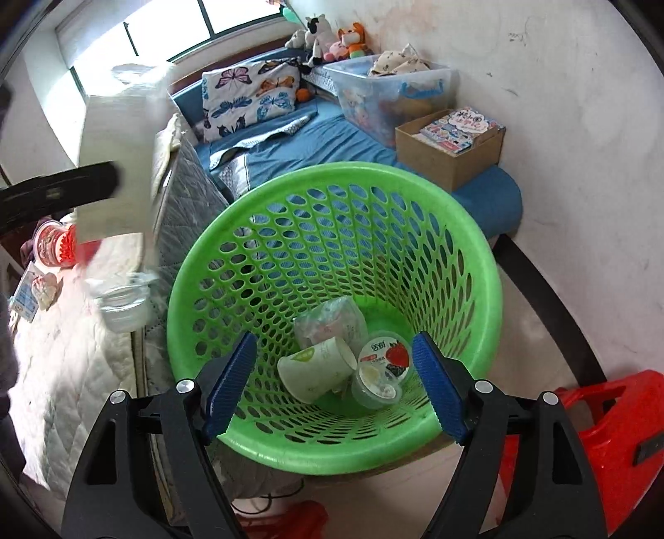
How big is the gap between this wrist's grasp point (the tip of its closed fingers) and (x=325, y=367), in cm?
18.8

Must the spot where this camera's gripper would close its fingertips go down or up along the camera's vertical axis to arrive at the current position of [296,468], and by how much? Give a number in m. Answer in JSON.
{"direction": "down", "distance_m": 0.074}

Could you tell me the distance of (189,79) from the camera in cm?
123.1

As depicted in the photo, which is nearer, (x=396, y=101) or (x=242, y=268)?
(x=242, y=268)

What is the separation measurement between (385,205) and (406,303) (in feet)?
0.499

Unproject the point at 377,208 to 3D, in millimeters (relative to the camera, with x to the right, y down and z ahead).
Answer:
(47, -64, 272)

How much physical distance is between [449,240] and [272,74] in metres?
1.477

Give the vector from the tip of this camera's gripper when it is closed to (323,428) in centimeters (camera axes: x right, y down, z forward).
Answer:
(-1.1, 10.4, 6.1)

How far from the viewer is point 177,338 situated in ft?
0.565

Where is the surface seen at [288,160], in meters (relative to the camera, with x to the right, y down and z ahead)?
(-0.154, -0.364, 0.806)

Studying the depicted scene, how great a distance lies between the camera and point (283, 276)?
0.324 m

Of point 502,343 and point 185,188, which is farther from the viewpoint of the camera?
point 502,343

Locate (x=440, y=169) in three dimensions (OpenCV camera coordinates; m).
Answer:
(0.263, -0.241, 0.562)

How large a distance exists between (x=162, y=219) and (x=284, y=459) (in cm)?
27.5

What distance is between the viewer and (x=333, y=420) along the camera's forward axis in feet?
0.820

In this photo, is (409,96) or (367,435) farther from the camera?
(409,96)

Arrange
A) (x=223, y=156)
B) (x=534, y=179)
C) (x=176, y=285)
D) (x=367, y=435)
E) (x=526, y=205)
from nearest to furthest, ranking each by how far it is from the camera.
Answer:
(x=367, y=435), (x=176, y=285), (x=534, y=179), (x=526, y=205), (x=223, y=156)

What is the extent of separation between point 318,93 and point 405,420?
4.921ft

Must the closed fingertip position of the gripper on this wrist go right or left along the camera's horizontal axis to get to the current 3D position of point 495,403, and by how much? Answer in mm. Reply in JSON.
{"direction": "right", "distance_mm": 49}

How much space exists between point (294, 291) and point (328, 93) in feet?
3.791

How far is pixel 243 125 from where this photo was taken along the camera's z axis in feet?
3.791

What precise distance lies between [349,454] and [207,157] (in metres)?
1.334

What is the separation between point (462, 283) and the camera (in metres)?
0.187

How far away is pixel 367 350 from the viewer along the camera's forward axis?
0.331 meters

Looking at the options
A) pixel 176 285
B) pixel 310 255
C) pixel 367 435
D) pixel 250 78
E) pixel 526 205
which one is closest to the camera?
pixel 367 435

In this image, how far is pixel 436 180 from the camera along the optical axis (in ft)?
1.955

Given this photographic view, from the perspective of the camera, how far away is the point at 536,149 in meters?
0.457
